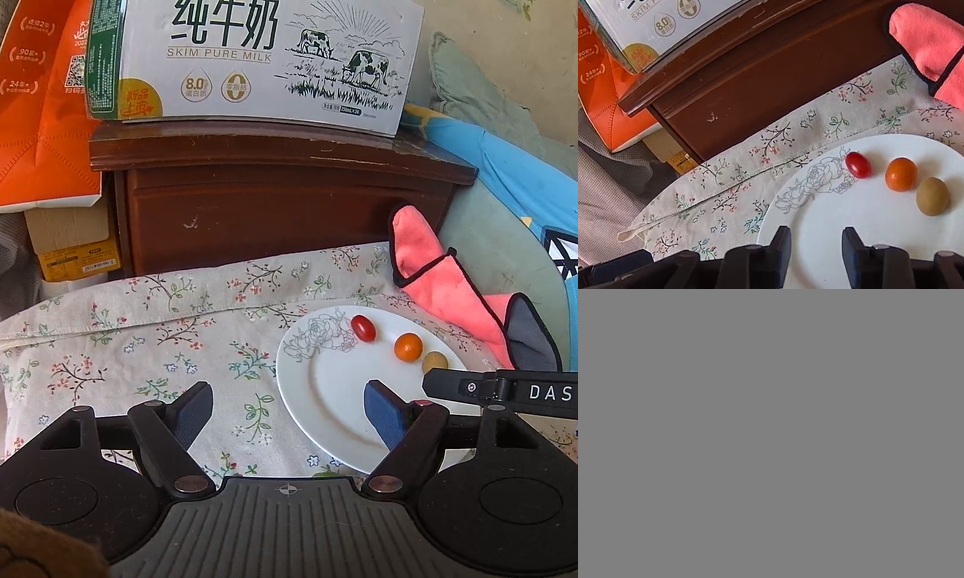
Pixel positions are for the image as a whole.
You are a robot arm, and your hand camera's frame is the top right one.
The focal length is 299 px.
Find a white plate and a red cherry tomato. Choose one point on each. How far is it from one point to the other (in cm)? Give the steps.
White plate: at (958, 242), depth ≈ 19.3 cm
Red cherry tomato: at (858, 164), depth ≈ 27.5 cm
Gap across the image ≈ 8.5 cm
Depth gap = 27.5 - 19.3 = 8.2 cm
Straight-line distance = sqrt(gap across the image^2 + depth gap^2) = sqrt(8.5^2 + 8.2^2) = 11.8 cm
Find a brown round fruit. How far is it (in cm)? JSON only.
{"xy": [932, 195], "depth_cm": 21.2}
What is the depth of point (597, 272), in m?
0.17
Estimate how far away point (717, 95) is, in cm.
35.1
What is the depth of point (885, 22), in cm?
30.0
